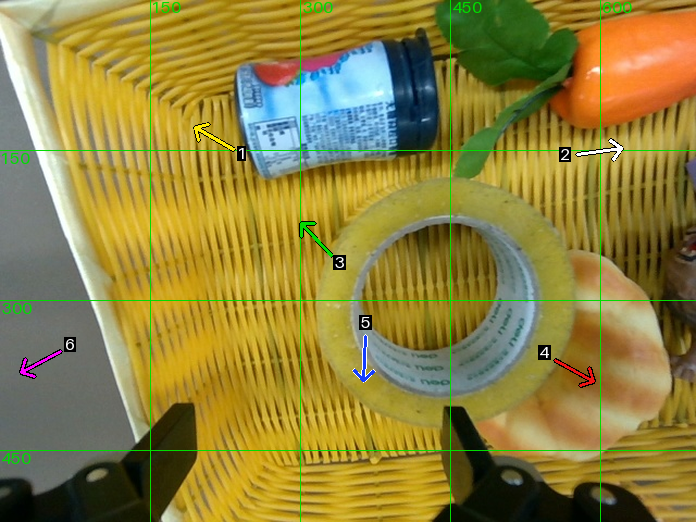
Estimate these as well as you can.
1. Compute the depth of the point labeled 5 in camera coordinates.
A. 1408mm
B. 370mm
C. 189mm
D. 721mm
C
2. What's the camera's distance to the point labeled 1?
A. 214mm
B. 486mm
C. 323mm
A
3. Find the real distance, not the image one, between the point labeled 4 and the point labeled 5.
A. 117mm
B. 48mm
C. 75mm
A
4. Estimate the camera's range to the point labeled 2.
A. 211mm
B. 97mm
A
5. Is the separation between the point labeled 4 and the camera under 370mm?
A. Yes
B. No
A
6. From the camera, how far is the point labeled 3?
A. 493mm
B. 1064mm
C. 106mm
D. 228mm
D
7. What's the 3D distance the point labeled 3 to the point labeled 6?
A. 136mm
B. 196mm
B
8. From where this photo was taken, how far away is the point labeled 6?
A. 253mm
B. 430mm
A
